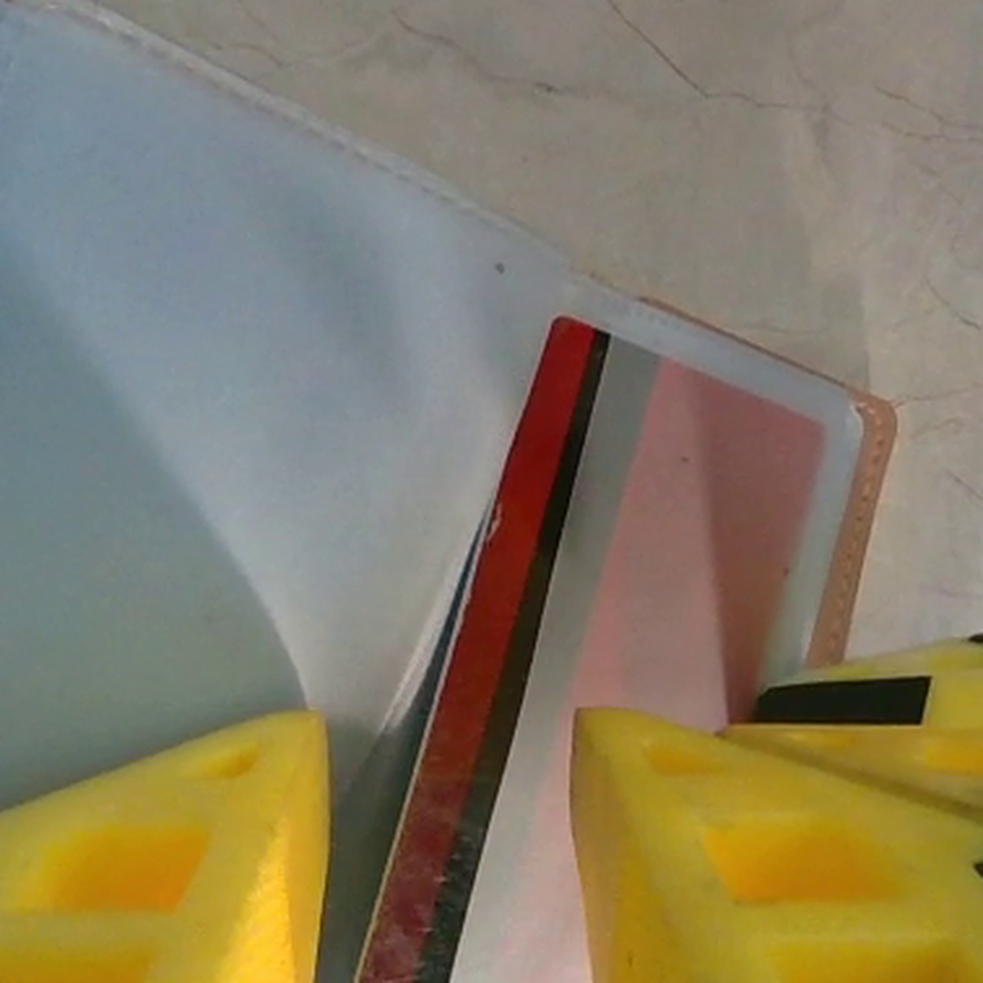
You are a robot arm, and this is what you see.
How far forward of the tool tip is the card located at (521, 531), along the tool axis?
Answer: 0.8 inches
